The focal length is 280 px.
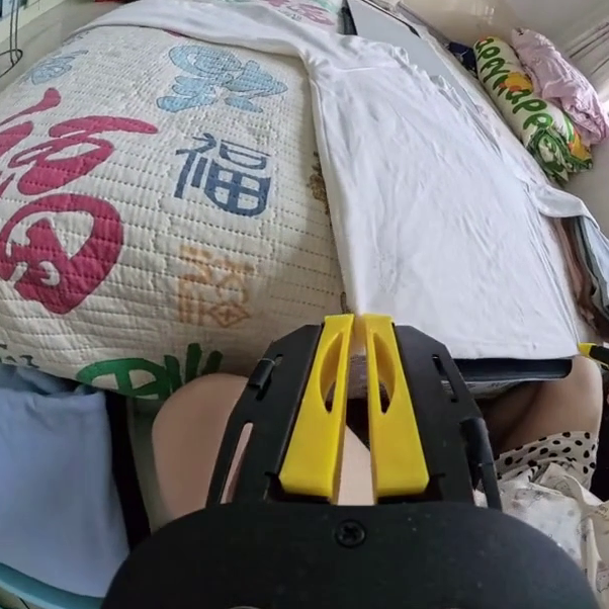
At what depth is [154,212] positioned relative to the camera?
28.0cm

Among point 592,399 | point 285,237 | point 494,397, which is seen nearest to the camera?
point 285,237

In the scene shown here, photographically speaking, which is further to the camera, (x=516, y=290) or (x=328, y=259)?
(x=516, y=290)

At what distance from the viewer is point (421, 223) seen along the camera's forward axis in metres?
0.440

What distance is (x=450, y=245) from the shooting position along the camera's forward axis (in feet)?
1.497

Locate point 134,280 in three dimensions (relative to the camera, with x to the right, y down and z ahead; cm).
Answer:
(-18.9, -2.6, 28.8)

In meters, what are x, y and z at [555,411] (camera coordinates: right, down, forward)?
(0.797, 0.352, 0.636)

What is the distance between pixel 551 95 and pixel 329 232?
8.284 feet

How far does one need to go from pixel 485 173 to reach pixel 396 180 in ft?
1.442

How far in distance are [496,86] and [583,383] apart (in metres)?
2.523

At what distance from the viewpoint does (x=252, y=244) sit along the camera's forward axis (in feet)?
1.060

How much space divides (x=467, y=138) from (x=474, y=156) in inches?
3.98

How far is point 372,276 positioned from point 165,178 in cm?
27.9

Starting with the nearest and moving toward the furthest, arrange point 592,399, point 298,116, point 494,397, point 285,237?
point 285,237 < point 298,116 < point 592,399 < point 494,397

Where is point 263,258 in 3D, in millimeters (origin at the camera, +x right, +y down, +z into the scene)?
(-48, -53, 329)

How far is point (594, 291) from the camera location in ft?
2.511

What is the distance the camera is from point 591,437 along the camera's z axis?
0.498 meters

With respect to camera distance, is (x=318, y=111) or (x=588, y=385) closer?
(x=318, y=111)

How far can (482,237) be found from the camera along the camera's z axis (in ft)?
1.700

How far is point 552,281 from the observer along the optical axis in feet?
2.071

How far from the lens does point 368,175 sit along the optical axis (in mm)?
426

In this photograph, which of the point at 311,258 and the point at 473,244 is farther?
the point at 473,244

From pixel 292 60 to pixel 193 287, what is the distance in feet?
1.961
